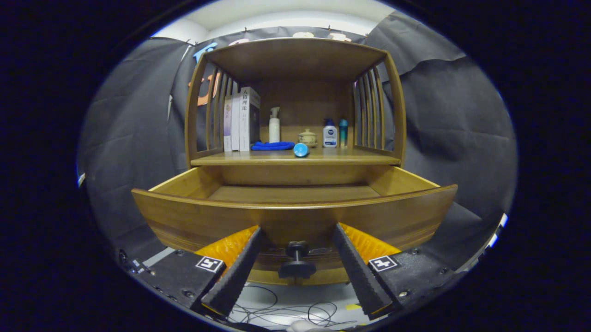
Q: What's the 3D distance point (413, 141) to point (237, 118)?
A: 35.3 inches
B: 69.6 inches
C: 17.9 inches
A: A
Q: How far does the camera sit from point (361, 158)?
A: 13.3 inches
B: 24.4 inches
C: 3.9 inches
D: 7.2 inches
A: A
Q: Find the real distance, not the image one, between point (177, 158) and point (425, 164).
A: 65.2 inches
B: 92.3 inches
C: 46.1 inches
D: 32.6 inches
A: A
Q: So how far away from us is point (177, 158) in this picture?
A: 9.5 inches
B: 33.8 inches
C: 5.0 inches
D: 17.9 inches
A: B
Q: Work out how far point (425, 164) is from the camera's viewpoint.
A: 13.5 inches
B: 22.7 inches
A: B
